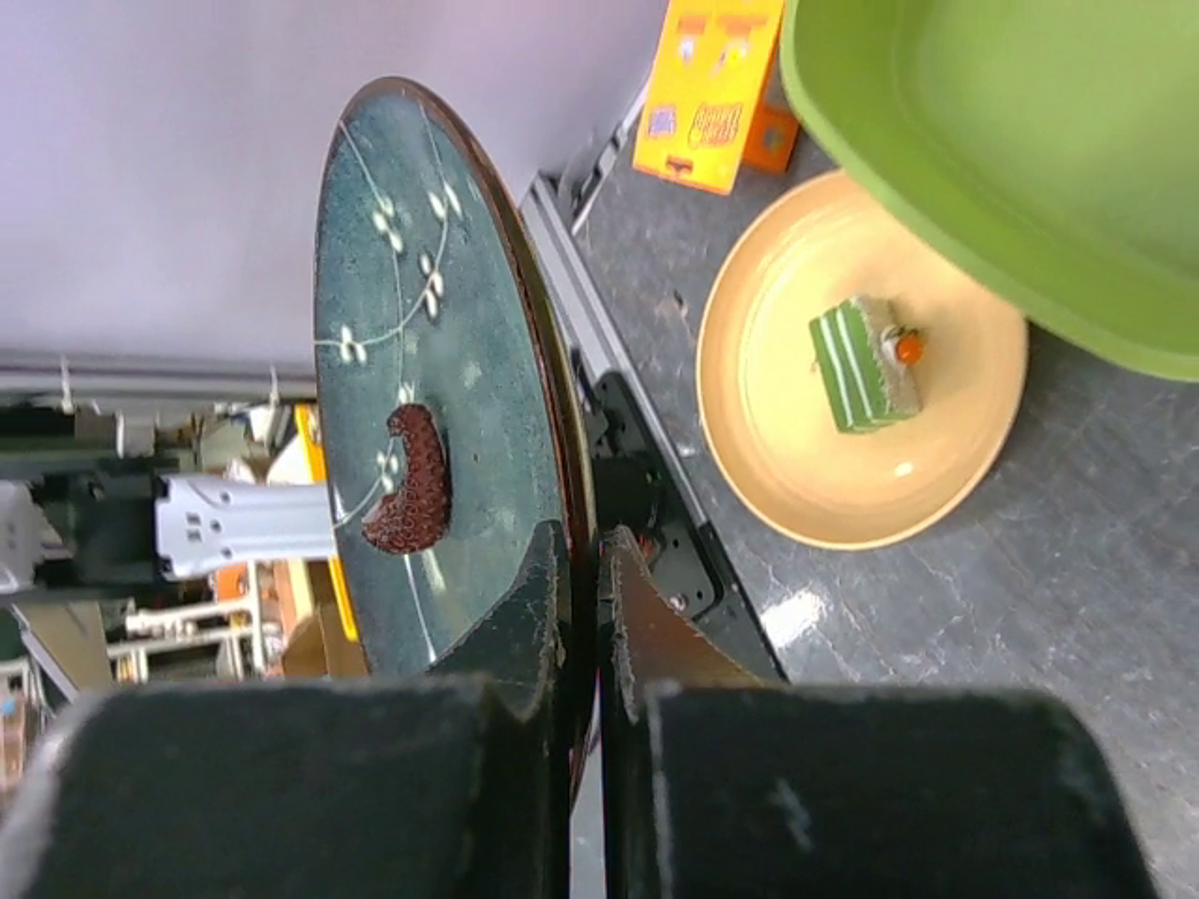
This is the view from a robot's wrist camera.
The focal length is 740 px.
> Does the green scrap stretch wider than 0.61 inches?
yes
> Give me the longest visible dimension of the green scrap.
2.6 inches
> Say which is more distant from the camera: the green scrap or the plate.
the green scrap
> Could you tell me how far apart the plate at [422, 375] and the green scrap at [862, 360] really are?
9.5 inches
